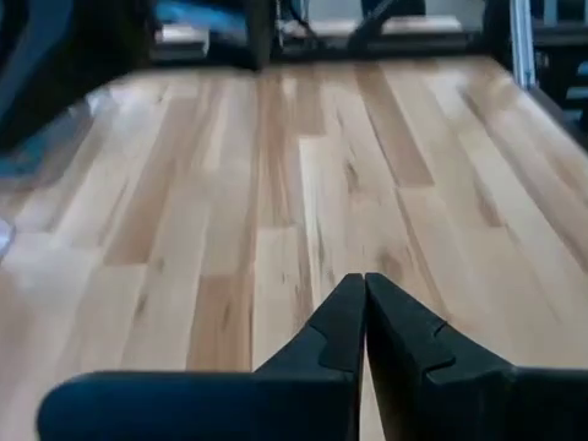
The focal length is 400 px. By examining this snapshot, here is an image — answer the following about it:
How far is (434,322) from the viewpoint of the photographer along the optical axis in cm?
7.3

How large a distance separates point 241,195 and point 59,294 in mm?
169

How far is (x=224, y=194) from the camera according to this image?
395 millimetres

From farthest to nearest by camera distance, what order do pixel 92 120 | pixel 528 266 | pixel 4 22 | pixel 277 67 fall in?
pixel 277 67 > pixel 92 120 > pixel 528 266 > pixel 4 22

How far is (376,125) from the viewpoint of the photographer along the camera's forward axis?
1.549ft

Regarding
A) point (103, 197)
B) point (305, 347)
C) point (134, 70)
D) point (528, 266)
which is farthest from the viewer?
point (103, 197)

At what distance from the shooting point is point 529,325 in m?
0.268

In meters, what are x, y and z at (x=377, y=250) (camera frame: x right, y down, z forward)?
(0.071, 0.025, 0.330)

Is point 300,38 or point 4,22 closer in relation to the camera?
point 4,22

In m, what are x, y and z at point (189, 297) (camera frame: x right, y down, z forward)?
(-0.079, 0.058, 0.309)

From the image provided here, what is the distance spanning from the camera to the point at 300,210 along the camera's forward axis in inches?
14.63

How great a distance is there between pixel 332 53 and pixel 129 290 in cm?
45.9

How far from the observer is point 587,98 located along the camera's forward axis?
0.636 m

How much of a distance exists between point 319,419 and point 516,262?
0.327m

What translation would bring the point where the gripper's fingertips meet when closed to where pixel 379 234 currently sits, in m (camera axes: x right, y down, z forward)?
(0.054, -0.008, 0.235)

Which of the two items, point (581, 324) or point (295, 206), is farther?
point (295, 206)

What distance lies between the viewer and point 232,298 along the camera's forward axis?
305 mm

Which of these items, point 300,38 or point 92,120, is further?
point 300,38

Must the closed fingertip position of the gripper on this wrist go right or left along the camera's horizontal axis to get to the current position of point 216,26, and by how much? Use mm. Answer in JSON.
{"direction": "left", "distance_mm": 55}

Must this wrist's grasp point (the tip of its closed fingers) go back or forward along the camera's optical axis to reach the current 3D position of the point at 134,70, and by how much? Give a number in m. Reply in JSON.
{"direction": "forward", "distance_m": 0.094}

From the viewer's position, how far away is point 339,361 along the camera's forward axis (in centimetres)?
5.9

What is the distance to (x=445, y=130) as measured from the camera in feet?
1.494

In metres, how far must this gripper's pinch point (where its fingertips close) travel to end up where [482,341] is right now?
0.200

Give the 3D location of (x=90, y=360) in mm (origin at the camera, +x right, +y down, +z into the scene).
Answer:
(-136, 94, 277)

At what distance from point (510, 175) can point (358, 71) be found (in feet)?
0.947

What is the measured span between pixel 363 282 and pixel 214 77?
54.7 cm

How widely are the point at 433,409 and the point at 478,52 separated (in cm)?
67.3
